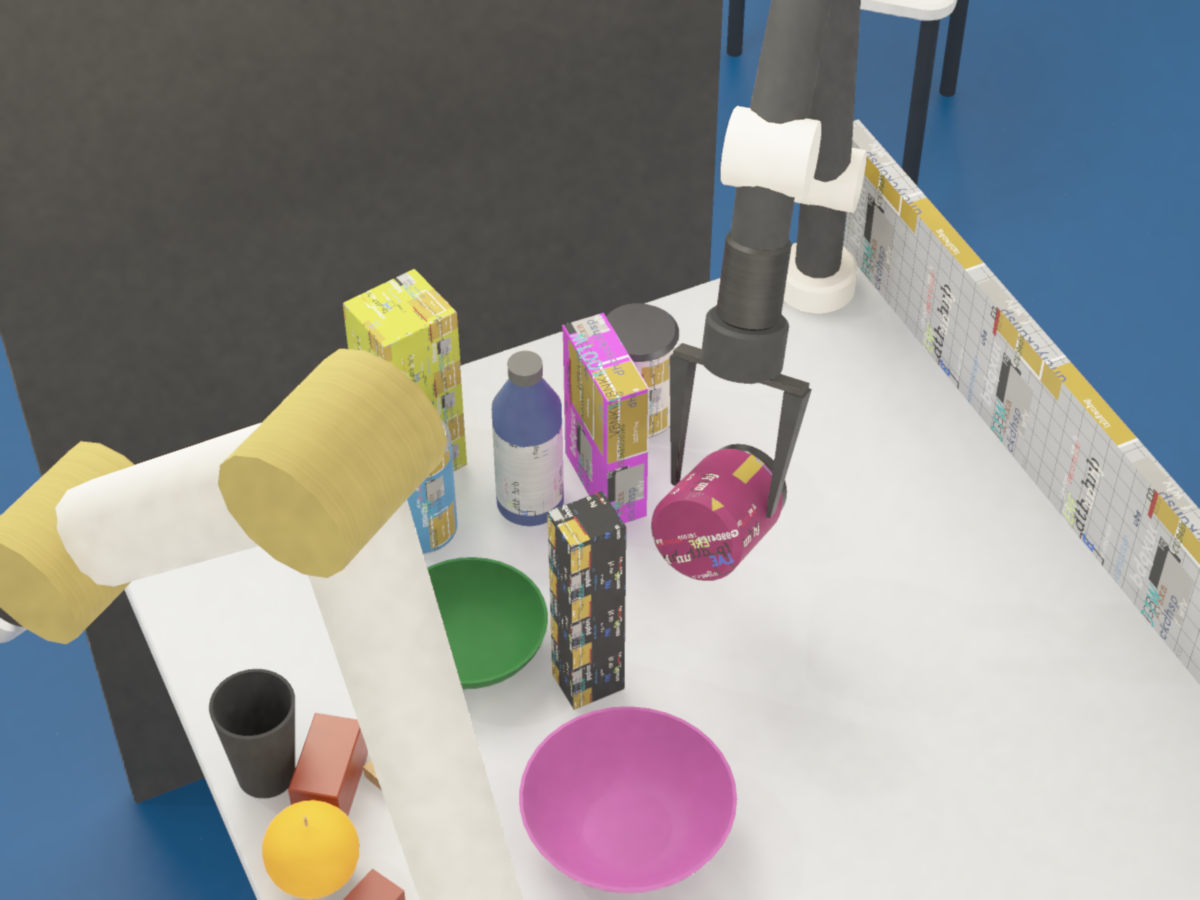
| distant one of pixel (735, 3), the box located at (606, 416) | pixel (735, 3) |
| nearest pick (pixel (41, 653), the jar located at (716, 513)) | the jar located at (716, 513) |
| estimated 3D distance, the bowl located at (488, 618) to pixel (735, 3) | 7 ft |
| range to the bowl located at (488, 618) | 6 ft |
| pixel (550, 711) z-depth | 6 ft |
